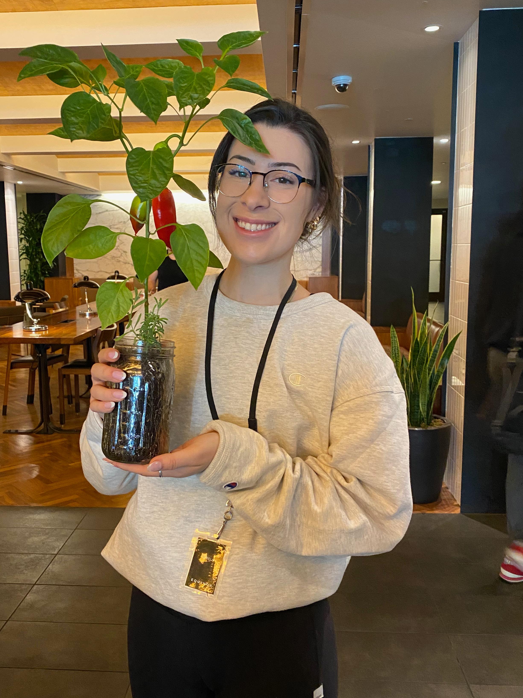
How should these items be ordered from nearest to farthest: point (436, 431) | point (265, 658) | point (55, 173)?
point (265, 658), point (436, 431), point (55, 173)

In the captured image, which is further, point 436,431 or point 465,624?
point 436,431

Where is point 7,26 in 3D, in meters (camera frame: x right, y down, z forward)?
(-1.73, -2.19, 4.13)

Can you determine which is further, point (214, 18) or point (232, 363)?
point (214, 18)

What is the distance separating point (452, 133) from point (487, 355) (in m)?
1.41

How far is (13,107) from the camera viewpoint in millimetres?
6345

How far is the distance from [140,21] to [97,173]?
8.74 m

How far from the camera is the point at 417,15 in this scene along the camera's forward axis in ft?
11.3

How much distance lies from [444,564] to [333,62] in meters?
3.36

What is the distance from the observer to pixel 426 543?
10.5ft

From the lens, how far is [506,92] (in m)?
3.33

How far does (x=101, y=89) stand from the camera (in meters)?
0.70

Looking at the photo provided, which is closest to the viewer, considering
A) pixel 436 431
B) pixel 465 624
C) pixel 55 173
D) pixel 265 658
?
pixel 265 658

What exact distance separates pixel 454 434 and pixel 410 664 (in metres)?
1.77

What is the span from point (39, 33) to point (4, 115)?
2.51m

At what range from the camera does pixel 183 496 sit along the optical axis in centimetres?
91

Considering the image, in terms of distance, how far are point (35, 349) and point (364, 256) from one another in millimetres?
6467

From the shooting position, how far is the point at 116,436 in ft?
2.59

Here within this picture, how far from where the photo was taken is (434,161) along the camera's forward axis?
31.0ft

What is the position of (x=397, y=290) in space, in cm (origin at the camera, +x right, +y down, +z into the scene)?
(168, -72, 771)

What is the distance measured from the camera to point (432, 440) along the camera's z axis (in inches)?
141

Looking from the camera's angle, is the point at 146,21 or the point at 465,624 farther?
the point at 146,21

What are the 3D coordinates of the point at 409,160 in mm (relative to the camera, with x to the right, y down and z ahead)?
(1778, -2269, 7465)
